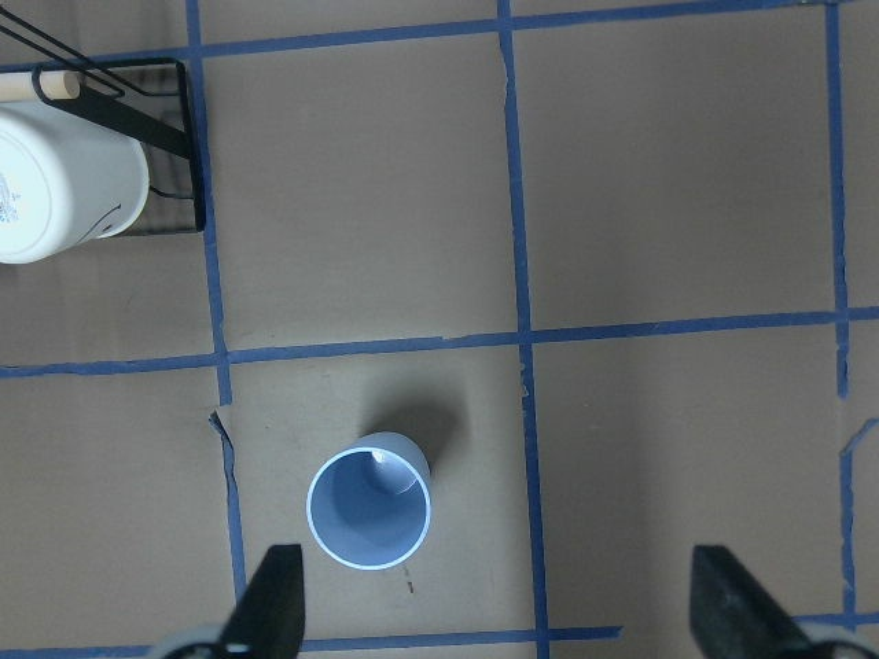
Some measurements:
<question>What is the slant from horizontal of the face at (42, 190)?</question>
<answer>About 19°</answer>
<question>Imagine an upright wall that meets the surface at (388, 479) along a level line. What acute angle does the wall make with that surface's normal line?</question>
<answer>About 1°</answer>
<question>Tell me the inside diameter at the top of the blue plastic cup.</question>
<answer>About 2.9 in</answer>
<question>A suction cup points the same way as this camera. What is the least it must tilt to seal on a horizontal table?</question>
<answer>About 4°</answer>
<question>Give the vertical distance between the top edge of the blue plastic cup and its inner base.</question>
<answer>About 4.1 in</answer>
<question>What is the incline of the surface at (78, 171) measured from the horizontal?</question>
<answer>About 85°</answer>
